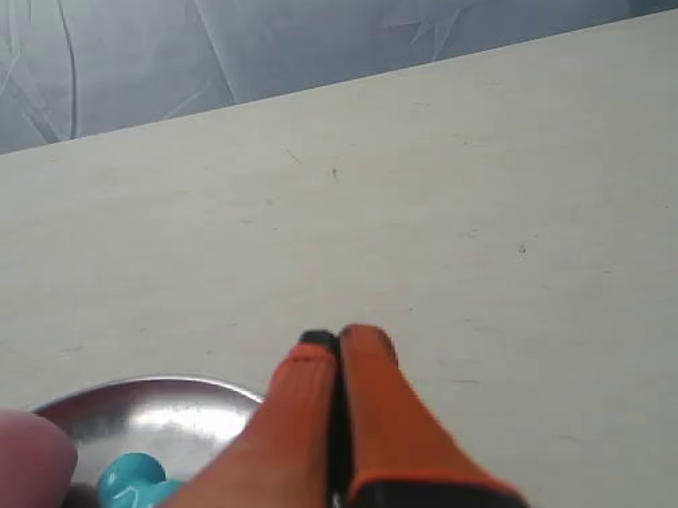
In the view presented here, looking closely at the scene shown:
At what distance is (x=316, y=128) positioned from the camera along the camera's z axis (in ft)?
1.98

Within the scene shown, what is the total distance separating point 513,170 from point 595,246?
10.2cm

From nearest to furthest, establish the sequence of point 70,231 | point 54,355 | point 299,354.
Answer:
point 299,354 → point 54,355 → point 70,231

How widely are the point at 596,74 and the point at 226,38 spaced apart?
0.44 metres

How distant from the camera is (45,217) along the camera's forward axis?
1.960ft

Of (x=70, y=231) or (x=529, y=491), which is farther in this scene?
(x=70, y=231)

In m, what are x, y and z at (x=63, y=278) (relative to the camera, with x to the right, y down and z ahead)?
(-0.208, 0.018, 0.509)

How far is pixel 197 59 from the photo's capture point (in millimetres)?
815

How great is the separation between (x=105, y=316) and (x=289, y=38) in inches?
18.06

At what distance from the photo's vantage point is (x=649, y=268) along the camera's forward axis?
367 mm

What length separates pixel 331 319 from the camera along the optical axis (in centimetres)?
39.9

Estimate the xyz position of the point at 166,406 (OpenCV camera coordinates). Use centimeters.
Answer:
(-9.4, 8.3, 37.2)

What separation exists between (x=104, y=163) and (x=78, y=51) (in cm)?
24.6

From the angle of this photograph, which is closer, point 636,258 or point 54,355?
point 636,258

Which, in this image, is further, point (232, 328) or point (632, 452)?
point (232, 328)

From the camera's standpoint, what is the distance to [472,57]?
640 millimetres

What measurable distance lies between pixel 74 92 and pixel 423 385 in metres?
0.70

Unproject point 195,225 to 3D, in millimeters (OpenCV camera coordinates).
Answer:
(-113, -23, 523)

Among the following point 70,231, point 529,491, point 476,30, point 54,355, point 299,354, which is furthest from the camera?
point 476,30

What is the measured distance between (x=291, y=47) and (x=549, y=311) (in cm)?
54.7

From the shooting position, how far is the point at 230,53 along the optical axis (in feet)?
2.64

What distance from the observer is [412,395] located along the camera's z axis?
0.300 ft

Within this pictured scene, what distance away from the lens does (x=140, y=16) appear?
78.6 centimetres
